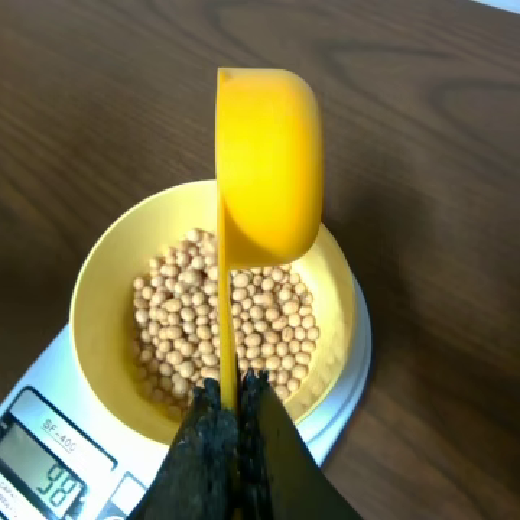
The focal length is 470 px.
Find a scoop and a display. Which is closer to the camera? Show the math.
Scoop: pixel (259, 207), depth ≈ 12.0 cm
Display: pixel (44, 474), depth ≈ 23.3 cm
Compare the depths: 12.0 < 23.3
Closer: scoop
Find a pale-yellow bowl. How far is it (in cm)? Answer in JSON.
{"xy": [178, 210], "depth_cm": 22.6}
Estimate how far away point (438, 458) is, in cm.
23.3
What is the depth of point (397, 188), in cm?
30.4
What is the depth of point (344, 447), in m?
0.240
